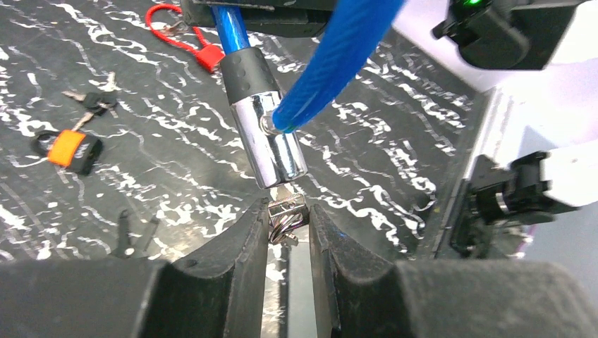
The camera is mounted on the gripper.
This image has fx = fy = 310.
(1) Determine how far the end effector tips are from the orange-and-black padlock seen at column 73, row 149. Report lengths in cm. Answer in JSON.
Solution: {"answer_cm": 33.2}
